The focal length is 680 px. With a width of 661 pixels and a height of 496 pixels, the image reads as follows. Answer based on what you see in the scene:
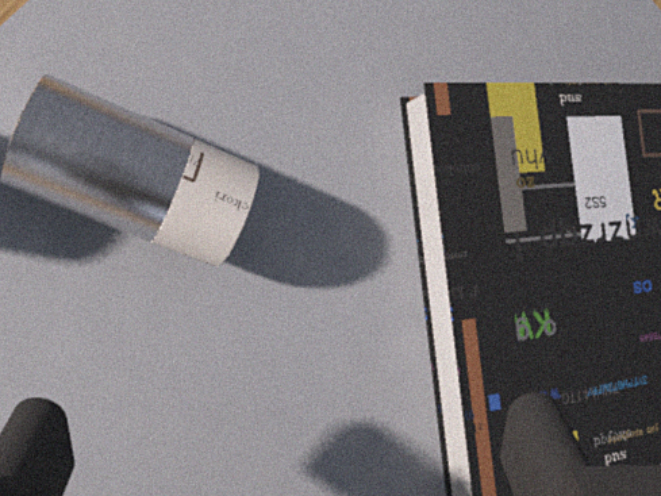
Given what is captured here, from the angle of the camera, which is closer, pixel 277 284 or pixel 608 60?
pixel 277 284

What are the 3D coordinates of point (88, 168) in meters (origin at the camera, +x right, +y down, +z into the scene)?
(-0.050, -0.016, 0.140)

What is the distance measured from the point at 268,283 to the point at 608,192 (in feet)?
0.347

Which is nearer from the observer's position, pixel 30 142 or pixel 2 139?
pixel 30 142

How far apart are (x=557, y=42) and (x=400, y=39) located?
57 millimetres

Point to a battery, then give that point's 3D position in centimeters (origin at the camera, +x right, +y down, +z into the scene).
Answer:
(129,172), at (-4.2, -1.6, 14.2)

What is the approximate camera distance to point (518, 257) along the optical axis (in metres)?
0.191

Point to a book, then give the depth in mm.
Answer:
(544, 268), 194 mm

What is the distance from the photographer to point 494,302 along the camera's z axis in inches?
7.34

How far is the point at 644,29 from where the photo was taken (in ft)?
0.773

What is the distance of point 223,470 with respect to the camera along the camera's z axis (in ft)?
0.558

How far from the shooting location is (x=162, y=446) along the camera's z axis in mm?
165

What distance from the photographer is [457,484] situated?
0.190 meters

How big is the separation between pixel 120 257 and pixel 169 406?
3.8 cm

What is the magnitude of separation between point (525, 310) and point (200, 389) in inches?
3.56

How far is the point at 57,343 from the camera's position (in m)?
0.158

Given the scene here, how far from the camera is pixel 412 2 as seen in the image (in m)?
0.202

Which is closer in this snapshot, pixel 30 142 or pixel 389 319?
pixel 30 142

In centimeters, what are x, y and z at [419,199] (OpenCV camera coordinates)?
(2.5, -1.4, 19.5)
